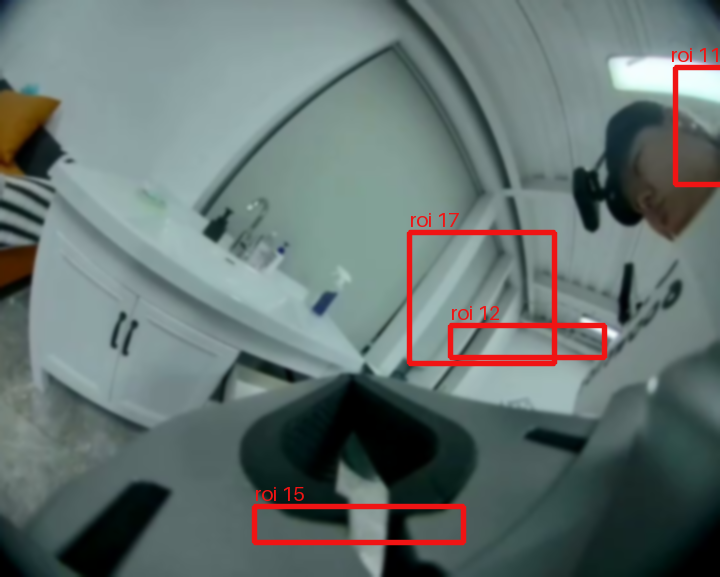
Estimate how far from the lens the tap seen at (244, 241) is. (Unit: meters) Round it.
0.7
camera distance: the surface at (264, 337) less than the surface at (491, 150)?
yes
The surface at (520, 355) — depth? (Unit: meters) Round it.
3.2
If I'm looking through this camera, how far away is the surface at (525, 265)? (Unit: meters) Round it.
2.5
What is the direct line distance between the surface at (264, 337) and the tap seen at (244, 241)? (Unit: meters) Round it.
0.4
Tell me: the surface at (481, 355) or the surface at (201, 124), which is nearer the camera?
surface at (201, 124)
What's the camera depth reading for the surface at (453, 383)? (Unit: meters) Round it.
2.7
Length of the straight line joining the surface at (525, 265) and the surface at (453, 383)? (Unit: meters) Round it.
2.1
